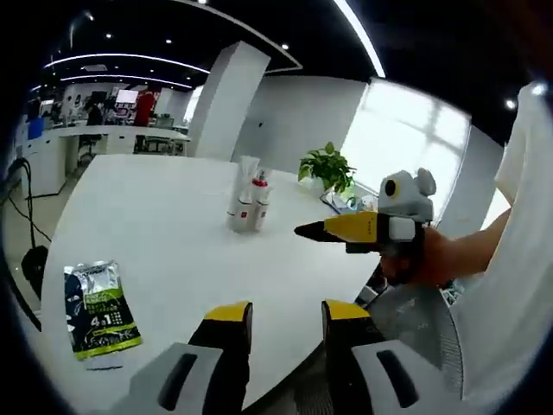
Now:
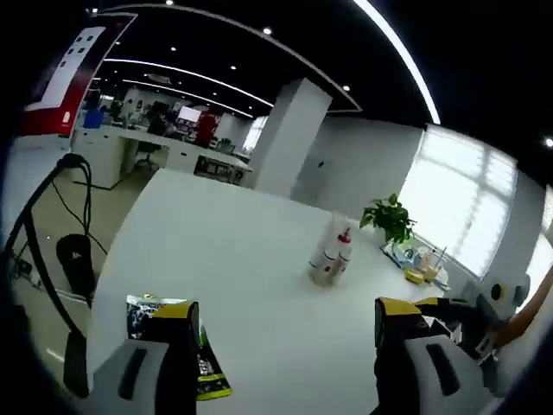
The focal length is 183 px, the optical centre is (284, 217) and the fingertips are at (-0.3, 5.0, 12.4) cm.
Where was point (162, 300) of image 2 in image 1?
[91, 265]
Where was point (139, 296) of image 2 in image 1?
[74, 266]
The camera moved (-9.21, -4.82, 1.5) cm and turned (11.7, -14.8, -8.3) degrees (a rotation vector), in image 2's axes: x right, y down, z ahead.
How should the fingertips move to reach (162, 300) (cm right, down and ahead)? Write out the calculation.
Same point in image 1: (91, 265)
Lens distortion: too large to triangulate
Estimated depth ≈ 20.6 cm
Right of the camera ≈ -18.0 cm
Down from the camera ≈ 12.2 cm
From the fingertips = (right, down, depth) - fingertips = (-18.0, 12.2, 20.6) - (-0.3, 5.0, 12.4) = (-17.7, 7.2, 8.2) cm
Between the fingers? no
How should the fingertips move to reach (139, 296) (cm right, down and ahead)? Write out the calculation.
Same point in image 1: (74, 266)
Lens distortion: too large to triangulate
Estimated depth ≈ 18.6 cm
Right of the camera ≈ -21.3 cm
Down from the camera ≈ 11.6 cm
From the fingertips = (right, down, depth) - fingertips = (-21.3, 11.6, 18.6) - (-0.3, 5.0, 12.4) = (-21.0, 6.6, 6.2) cm
Between the fingers? no
